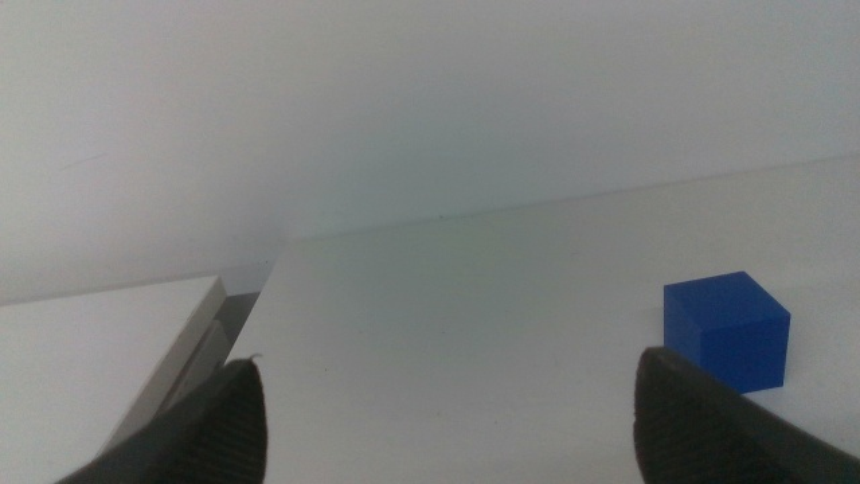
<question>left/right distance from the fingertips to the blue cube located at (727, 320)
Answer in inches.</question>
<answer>right 6.3 inches</answer>
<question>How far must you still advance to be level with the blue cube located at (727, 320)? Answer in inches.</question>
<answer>about 7.7 inches</answer>
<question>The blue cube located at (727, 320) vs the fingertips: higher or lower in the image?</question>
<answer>higher</answer>
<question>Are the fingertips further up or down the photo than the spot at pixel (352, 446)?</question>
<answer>up</answer>
